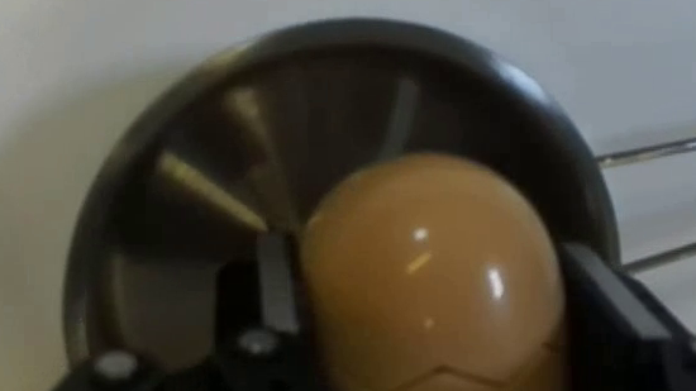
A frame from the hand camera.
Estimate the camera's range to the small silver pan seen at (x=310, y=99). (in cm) 17.7
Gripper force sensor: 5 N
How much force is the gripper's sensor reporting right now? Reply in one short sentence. The gripper's force sensor reads 5 N.
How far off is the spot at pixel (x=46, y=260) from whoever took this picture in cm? 17.6
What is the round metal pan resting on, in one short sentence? The pan is on a plain whitish surface.
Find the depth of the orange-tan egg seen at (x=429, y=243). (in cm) 14.8
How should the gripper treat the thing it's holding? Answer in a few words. Gently, without squeezing hard.
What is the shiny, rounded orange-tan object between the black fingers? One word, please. Egg
